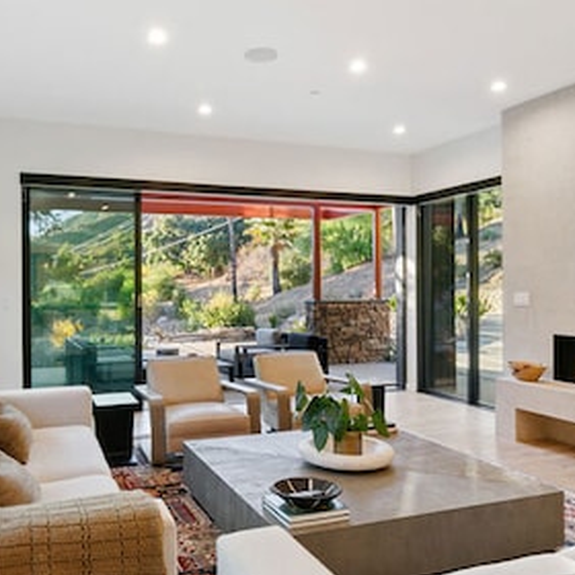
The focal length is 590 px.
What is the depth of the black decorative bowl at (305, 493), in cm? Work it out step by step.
Endpoints: (270, 491), (341, 491)
Physical size ≈ 29.2 cm
Apparent size = 341 − 270 = 71 px
Distance = focal length × physical size ÷ apparent size = 590 × 29.2 ÷ 71 = 242.6 cm
